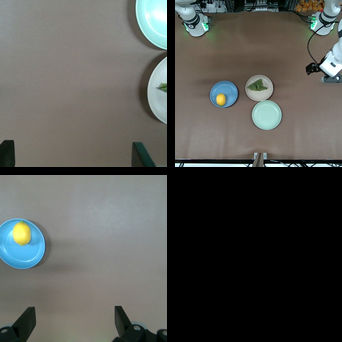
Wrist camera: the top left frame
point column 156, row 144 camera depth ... 0.545 metres
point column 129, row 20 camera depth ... 0.458 metres
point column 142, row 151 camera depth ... 0.134 metres
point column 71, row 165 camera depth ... 0.537 metres
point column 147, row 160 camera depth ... 0.122 metres
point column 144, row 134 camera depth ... 0.534 metres
